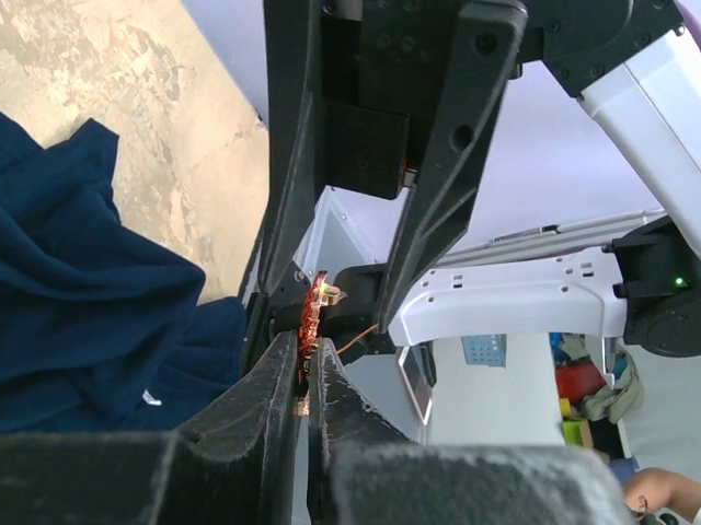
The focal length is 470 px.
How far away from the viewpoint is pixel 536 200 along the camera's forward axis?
28.40 inches

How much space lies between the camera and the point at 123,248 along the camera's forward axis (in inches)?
11.22

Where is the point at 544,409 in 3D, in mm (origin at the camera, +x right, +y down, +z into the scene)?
(994, 756, 2455)

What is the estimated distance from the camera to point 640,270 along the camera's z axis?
0.379 meters

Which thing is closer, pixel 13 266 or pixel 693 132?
pixel 13 266

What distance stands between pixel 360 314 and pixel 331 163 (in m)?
0.244

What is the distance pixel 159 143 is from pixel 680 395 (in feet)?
9.042

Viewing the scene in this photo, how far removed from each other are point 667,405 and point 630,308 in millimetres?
2512

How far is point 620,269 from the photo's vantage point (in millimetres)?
391

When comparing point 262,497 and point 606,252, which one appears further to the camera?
point 606,252

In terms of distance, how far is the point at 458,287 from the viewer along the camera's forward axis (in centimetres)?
44.0

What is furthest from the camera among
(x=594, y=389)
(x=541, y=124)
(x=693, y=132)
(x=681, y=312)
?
(x=594, y=389)

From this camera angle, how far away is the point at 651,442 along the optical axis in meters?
2.357

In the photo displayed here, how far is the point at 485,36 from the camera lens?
0.161 m

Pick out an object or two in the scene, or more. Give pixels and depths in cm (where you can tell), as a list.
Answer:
- cloth (2, 273): 23.7 cm
- brooch (312, 313)

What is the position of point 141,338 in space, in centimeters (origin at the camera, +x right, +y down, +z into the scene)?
(-12.6, 4.6, 27.8)

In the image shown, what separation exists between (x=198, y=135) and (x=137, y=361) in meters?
0.273

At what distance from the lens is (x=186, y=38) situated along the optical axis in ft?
1.609
